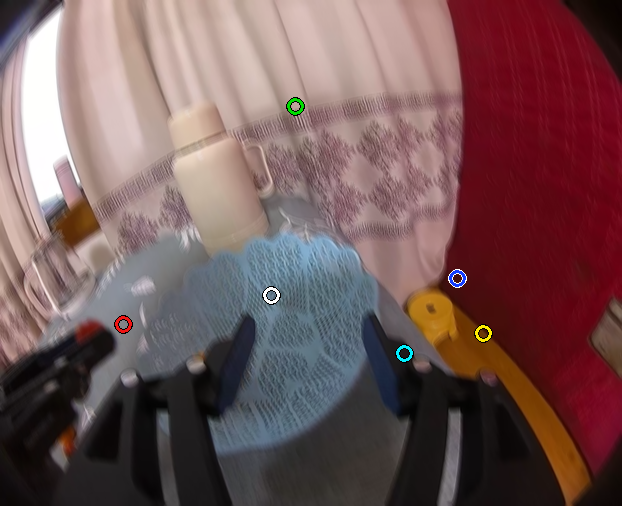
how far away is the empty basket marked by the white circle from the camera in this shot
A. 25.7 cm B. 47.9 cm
A.
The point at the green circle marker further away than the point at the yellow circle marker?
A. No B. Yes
A.
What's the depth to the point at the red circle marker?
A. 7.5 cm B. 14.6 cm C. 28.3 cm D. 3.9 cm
C.
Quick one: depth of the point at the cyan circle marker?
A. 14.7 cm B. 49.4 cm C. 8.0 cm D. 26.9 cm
C.
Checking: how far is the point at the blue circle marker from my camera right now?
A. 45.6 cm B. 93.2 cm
B.
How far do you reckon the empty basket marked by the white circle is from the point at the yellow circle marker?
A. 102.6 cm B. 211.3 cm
A.
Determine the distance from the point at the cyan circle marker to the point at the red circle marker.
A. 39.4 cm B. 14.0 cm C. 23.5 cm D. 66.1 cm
A.
